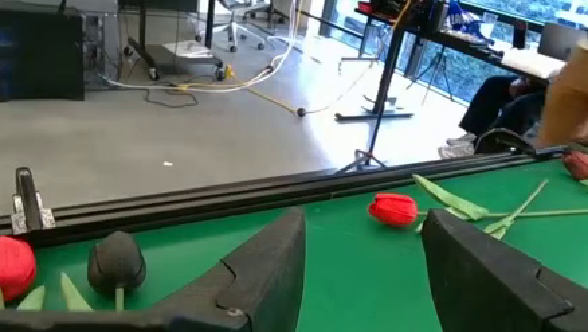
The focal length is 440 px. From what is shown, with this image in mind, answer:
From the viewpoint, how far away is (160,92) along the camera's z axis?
2804 mm

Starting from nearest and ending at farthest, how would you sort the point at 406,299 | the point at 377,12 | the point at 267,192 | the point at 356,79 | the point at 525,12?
the point at 406,299 → the point at 267,192 → the point at 377,12 → the point at 525,12 → the point at 356,79

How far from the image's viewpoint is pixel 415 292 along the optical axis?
362 mm

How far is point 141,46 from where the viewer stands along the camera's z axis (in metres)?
3.012

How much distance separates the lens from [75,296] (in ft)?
0.918

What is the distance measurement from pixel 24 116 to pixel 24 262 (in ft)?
7.501

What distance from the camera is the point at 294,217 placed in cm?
10.1

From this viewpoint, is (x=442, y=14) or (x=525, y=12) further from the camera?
(x=525, y=12)

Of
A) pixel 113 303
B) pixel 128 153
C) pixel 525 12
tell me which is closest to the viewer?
pixel 113 303

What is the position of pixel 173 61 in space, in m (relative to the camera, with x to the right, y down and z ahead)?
(-0.844, -0.740, 3.106)

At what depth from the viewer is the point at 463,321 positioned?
80mm

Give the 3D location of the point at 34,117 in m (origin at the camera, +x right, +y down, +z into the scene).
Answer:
(-1.289, -0.241, 2.216)

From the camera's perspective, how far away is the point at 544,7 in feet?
8.975

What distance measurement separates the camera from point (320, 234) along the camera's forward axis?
1.357 feet

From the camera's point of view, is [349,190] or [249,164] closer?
[349,190]

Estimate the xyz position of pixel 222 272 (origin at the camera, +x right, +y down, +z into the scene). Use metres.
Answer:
(-0.012, 0.018, 0.074)

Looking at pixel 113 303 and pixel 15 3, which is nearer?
pixel 113 303

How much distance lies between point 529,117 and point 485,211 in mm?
2335

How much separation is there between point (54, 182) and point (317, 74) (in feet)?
8.140

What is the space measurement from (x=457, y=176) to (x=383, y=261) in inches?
9.83

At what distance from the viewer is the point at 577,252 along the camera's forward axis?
1.514 feet

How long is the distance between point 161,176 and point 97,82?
1.182 meters

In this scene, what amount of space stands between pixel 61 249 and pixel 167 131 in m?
2.084
